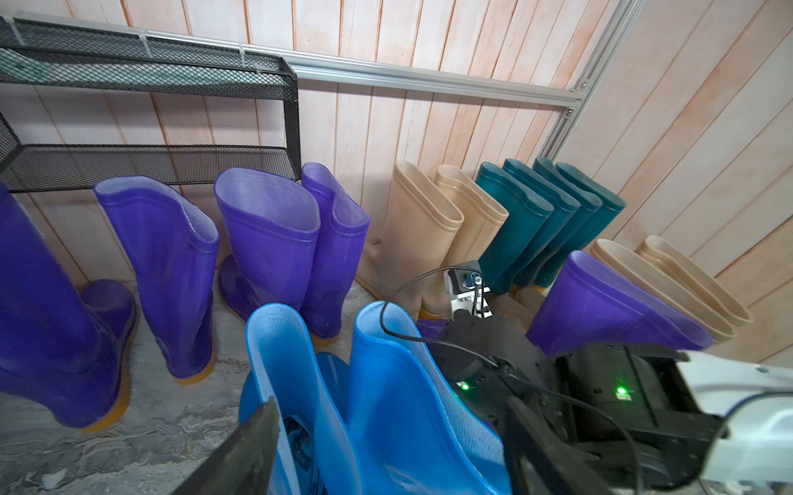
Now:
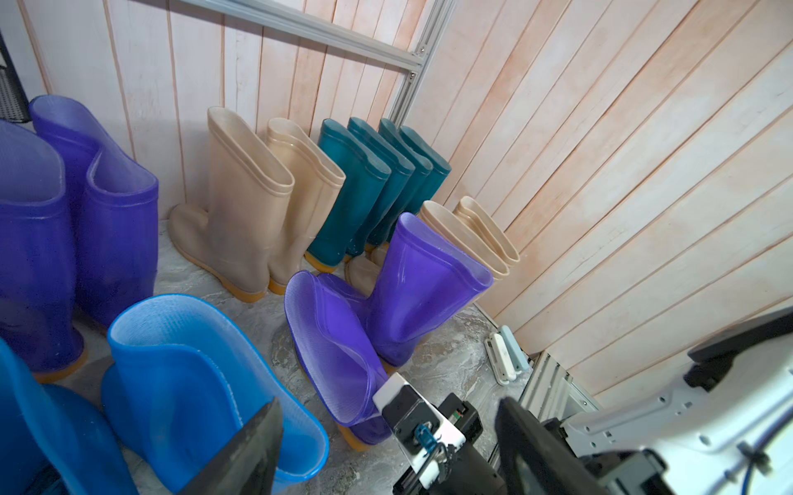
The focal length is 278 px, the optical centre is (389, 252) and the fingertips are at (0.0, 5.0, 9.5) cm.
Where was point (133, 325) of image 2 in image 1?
[368, 320]
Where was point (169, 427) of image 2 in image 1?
[368, 414]
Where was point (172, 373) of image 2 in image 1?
[388, 367]
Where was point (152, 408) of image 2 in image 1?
[367, 396]
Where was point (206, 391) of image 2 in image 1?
[411, 390]
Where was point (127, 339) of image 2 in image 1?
[365, 330]
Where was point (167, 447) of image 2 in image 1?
[362, 432]
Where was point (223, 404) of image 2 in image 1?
[429, 404]
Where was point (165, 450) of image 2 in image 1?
[360, 434]
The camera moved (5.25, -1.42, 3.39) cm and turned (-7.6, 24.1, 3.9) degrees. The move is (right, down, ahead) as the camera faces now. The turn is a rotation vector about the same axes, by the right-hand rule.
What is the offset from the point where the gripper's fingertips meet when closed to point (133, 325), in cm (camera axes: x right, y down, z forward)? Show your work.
Match in image 1: (368, 320)
Lens distortion: small
Without the rotation = (368, 320) rotated by (7.6, -24.1, -3.9) degrees = (245, 293)
Parallax in x = 245 − 133 = 112 px
Pixels from centre = 245 − 389 = -144 px
Depth = (focal length × move right − pixels from centre × move ahead) / parallax = (278 × 5.25 − (-144) × 3.39) / 112 = (1459.5 − (-488.16)) / 112 = 1947.66 / 112 = 17.4 cm
Right of the camera ≈ -16.1 cm
Down from the camera ≈ 4.2 cm
Offset = (right, down, depth) − fingertips = (-16.1, 4.2, 17.4) − (0.0, 5.0, 9.5) = (-16.1, -0.8, 7.9) cm
Between the fingers? no
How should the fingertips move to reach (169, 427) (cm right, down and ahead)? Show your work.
Match in image 1: (368, 414)
Lens distortion: small
Without the rotation = (368, 414) rotated by (7.6, -24.1, -3.9) degrees = (256, 388)
Parallax in x = 256 − 169 = 87 px
Pixels from centre = 256 − 389 = -133 px
Depth = (focal length × move right − pixels from centre × move ahead) / parallax = (278 × 5.25 − (-133) × 3.39) / 87 = (1459.5 − (-450.87)) / 87 = 1910.37 / 87 = 22.0 cm
Right of the camera ≈ -17.5 cm
Down from the camera ≈ 13.0 cm
Offset = (right, down, depth) − fingertips = (-17.5, 13.0, 22.0) − (0.0, 5.0, 9.5) = (-17.5, 8.0, 12.5) cm
Between the fingers? no
